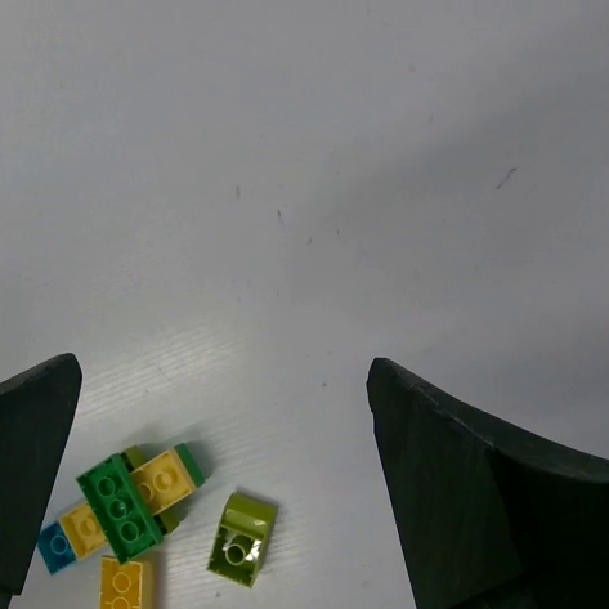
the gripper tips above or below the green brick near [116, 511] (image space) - Above.
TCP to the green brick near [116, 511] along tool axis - 3 cm.
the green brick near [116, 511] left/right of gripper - Left.
